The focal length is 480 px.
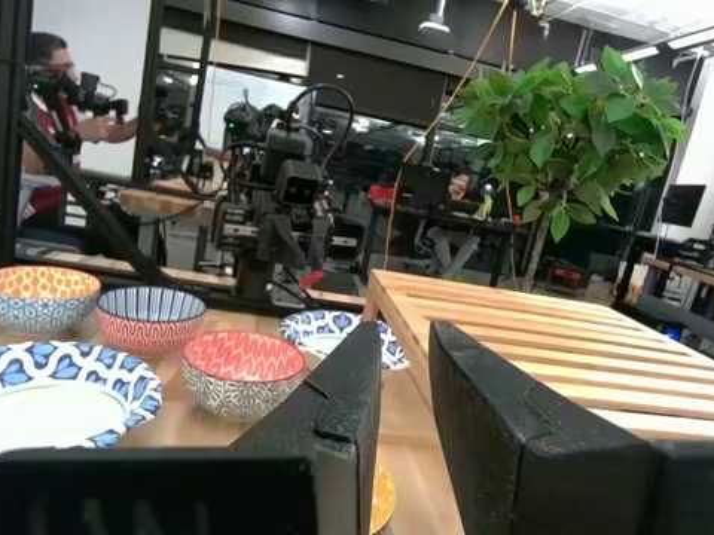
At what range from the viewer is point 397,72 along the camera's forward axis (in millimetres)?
4564

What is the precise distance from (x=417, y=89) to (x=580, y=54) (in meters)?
1.651

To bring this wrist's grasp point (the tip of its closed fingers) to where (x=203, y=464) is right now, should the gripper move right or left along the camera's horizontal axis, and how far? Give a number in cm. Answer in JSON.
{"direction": "left", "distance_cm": 2.3}

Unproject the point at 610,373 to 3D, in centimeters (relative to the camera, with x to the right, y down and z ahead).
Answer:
(15.1, 6.3, 28.3)

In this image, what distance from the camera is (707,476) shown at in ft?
0.114

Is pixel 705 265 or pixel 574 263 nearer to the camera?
pixel 705 265

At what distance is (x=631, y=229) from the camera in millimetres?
4606

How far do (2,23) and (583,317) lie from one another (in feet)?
2.502

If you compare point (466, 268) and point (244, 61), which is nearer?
point (244, 61)

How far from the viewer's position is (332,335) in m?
0.691

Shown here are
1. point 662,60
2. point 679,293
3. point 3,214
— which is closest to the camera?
point 3,214

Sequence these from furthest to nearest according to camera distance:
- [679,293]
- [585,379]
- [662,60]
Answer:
[662,60] → [679,293] → [585,379]

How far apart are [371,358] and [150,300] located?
579 mm

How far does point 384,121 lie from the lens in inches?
183.53

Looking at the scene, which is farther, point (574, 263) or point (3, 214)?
point (574, 263)

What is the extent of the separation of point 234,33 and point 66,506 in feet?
16.425

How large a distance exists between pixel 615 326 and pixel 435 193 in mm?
4467

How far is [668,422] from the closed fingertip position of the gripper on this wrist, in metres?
0.192

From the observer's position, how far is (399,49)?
4.513 meters

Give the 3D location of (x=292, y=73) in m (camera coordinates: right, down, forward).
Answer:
(-0.606, -1.823, 4.533)

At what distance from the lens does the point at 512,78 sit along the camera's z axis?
512 millimetres

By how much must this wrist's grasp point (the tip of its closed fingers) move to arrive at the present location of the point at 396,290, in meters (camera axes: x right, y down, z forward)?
(0.019, 0.000, 0.274)

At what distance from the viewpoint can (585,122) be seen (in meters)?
0.476

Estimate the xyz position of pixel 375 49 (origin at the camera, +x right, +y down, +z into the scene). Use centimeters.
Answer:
(17.5, -204.3, 450.6)

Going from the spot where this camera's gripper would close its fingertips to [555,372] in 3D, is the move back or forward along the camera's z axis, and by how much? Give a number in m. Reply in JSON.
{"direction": "forward", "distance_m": 0.160}

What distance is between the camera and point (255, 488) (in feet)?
0.114

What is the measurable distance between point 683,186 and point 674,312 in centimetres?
156.0
